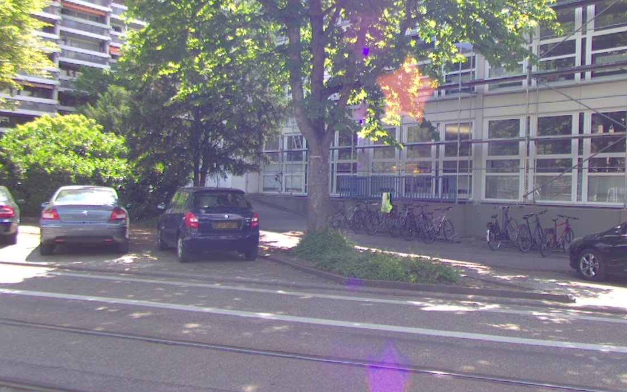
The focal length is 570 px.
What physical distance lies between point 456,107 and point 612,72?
5.53 metres

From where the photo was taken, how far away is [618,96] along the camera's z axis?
16.6 m

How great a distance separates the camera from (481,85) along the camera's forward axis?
786 inches

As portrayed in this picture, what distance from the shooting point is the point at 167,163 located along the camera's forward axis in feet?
60.7

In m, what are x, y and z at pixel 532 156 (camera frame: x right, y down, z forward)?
(7.35, -1.26, 18.62)

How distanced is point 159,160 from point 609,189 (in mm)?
14117

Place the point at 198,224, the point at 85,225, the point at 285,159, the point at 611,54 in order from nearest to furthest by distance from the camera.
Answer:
the point at 198,224, the point at 85,225, the point at 611,54, the point at 285,159

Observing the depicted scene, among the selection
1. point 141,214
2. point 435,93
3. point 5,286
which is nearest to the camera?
point 5,286

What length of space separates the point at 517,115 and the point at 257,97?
29.8 feet

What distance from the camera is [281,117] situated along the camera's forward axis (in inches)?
708

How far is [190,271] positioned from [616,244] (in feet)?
26.0

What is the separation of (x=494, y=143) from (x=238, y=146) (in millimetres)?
9178

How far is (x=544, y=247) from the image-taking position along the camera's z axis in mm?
16347

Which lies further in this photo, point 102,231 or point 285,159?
point 285,159

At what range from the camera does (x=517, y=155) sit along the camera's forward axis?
19050mm

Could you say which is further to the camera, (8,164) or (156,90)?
(8,164)

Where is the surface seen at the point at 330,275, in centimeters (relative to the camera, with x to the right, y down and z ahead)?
(30, 132, 983)

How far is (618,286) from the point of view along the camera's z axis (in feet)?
31.9

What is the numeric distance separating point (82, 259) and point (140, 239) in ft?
13.6

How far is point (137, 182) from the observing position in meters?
19.6

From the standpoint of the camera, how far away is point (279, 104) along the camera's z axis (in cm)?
1772

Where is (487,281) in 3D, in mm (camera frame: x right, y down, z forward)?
(2932, 1384, 9378)
